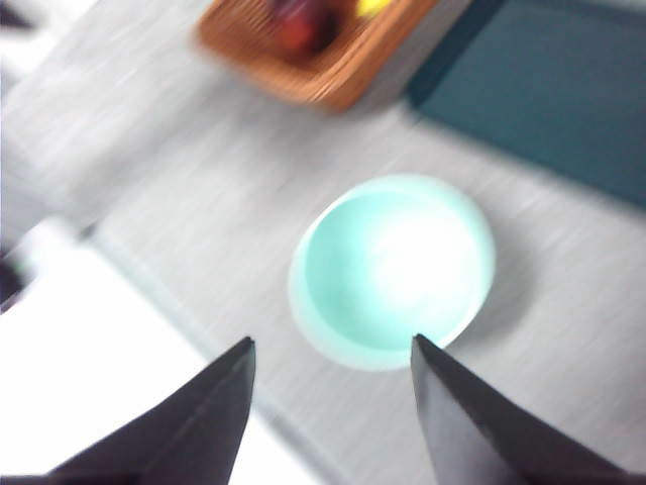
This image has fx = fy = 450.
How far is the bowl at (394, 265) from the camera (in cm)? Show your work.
Actual span: about 15.7 cm
Edge pixels: (316, 348), (467, 197)
Span in pixels = sqrt((467 - 316)^2 + (348 - 197)^2) = 214 px
Distance from the camera = focal length * actual span / span in pixels = 450 * 15.7 / 214 = 33.0 cm
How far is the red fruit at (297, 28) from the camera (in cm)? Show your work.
Actual span: about 5.8 cm
Edge pixels: (276, 28), (337, 28)
Span in pixels = 337 - 276 = 61 px
Distance from the camera = focal length * actual span / span in pixels = 450 * 5.8 / 61 = 42.8 cm
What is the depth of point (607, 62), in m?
0.336
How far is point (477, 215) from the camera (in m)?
0.328
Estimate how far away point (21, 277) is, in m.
0.477
